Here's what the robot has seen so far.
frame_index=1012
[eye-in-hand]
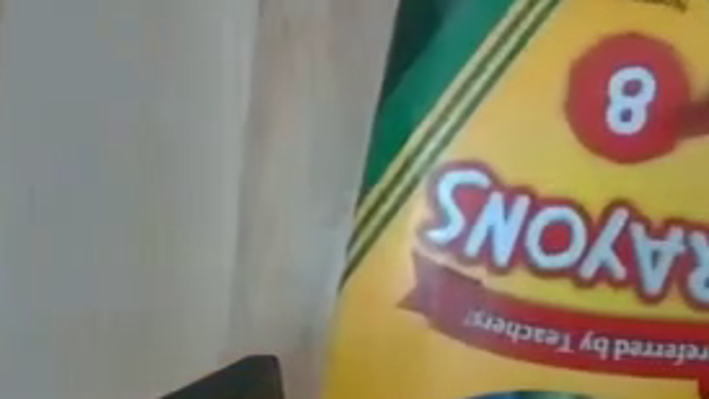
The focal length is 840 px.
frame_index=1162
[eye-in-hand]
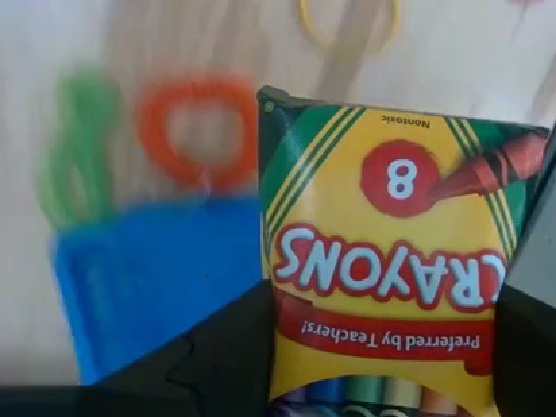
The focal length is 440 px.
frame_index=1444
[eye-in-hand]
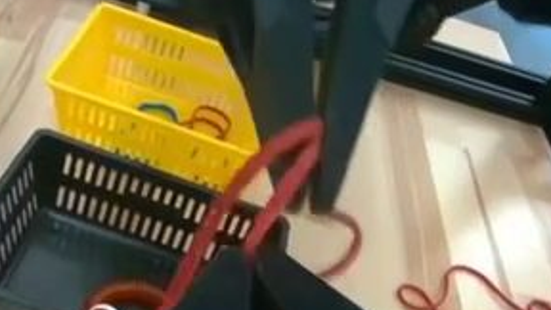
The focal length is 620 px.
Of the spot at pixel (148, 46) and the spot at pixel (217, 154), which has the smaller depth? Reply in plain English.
Of the spot at pixel (148, 46) and the spot at pixel (217, 154), the shallower in depth is the spot at pixel (217, 154).
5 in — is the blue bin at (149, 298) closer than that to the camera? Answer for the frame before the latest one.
No.
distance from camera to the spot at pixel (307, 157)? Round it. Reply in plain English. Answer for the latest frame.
Relative to the camera, the spot at pixel (307, 157) sits at a depth of 5 in.
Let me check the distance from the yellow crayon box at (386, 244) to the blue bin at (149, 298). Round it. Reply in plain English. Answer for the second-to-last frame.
In the real scene, the yellow crayon box at (386, 244) and the blue bin at (149, 298) are separated by 7 in, point to point.
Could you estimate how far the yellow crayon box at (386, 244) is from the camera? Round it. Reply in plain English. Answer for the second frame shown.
The camera sees the yellow crayon box at (386, 244) at a depth of 3 in.
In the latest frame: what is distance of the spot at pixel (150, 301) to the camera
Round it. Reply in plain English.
The image puts the spot at pixel (150, 301) at a depth of 14 in.
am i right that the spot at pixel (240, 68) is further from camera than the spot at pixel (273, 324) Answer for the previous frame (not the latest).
Yes.
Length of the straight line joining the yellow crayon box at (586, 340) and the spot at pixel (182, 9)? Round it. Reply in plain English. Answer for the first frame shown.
Measured in 3D, the distance from the yellow crayon box at (586, 340) to the spot at pixel (182, 9) is 3 in.
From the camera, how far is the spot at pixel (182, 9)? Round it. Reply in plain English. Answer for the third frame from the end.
Along the camera's viewing axis, the spot at pixel (182, 9) is 6 in out.
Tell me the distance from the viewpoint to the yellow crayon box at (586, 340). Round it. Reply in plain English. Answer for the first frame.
In camera coordinates, the yellow crayon box at (586, 340) has a depth of 4 in.
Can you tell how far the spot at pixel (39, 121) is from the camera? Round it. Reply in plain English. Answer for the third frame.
Seen from the camera, the spot at pixel (39, 121) lies at a depth of 17 in.
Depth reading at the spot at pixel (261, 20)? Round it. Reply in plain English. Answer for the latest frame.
The spot at pixel (261, 20) is at a depth of 5 in.
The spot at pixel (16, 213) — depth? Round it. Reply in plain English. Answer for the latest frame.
From the look of it, the spot at pixel (16, 213) is 13 in from the camera.
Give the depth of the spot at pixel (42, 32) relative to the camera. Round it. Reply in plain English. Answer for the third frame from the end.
The distance from the camera to the spot at pixel (42, 32) is 6 in.
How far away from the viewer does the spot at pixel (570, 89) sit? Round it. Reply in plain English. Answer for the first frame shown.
Relative to the camera, the spot at pixel (570, 89) sits at a depth of 5 in.
